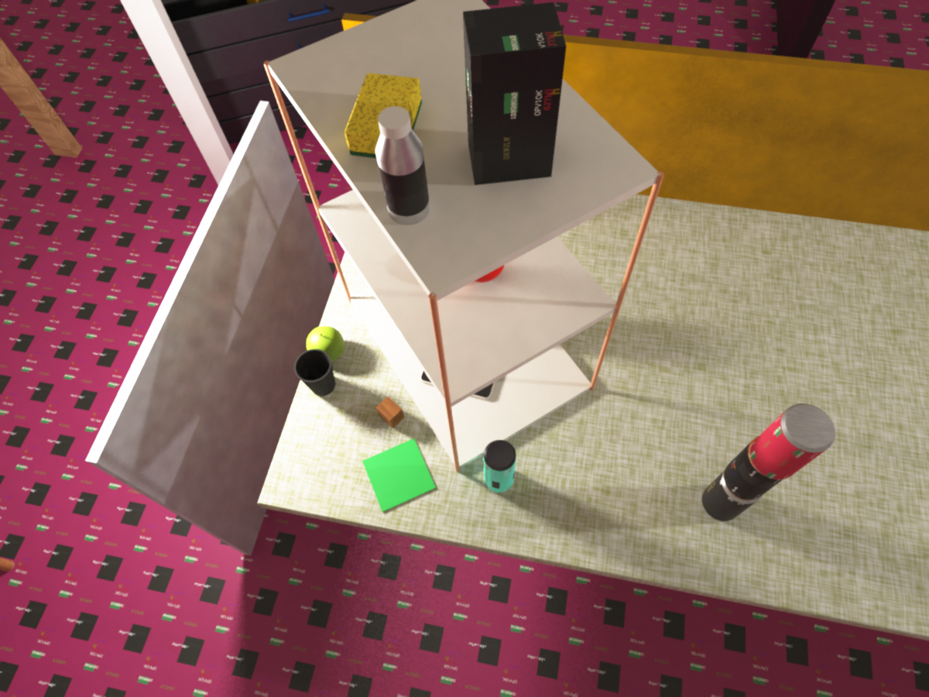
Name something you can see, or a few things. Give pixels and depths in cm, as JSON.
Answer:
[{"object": "can", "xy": [792, 441], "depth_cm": 82.1}, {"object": "box", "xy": [512, 90], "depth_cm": 63.8}]

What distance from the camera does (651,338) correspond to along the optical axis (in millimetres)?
1307

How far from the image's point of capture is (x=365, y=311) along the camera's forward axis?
1.345m

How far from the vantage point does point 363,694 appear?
5.344 feet

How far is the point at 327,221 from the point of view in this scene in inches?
43.26

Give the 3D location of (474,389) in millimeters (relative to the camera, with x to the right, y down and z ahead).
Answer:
(15, 59, 943)

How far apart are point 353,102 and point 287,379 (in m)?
1.165

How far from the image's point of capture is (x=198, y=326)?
134.3 cm

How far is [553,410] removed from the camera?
123.5 cm

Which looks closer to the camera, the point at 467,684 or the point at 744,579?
the point at 744,579

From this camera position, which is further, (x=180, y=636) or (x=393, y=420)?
(x=180, y=636)

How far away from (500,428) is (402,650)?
0.801m

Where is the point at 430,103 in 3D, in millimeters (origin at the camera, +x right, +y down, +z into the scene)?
(-42, -303, 814)

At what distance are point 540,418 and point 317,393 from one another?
42.5cm

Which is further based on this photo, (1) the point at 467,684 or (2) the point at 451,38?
(1) the point at 467,684

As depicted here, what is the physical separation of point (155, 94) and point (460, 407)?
2.221m

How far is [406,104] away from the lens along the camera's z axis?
762 millimetres

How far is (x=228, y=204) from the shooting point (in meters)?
1.384
